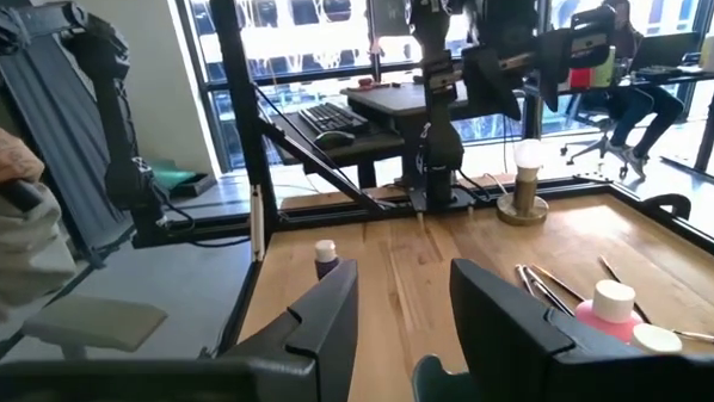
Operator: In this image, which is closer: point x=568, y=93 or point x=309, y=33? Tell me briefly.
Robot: Point x=568, y=93, it seems.
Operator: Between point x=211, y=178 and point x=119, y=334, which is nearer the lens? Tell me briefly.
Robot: Should be point x=119, y=334.
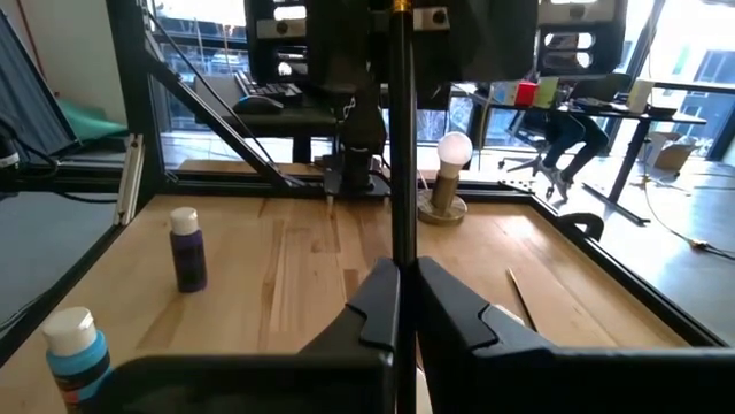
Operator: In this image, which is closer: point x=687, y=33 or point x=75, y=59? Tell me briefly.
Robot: Point x=75, y=59, it seems.
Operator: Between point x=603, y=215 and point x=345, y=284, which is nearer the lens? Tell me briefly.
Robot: Should be point x=345, y=284.
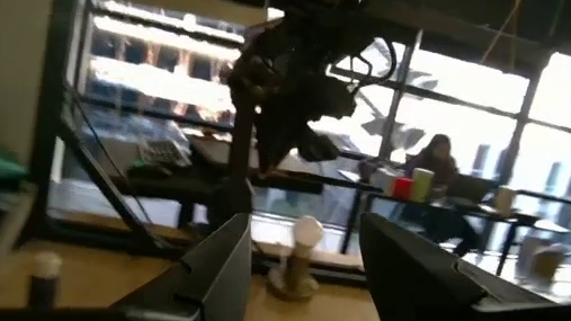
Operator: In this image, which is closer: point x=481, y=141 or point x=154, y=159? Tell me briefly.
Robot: Point x=154, y=159, it seems.
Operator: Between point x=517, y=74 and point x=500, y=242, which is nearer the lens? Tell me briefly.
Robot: Should be point x=500, y=242.
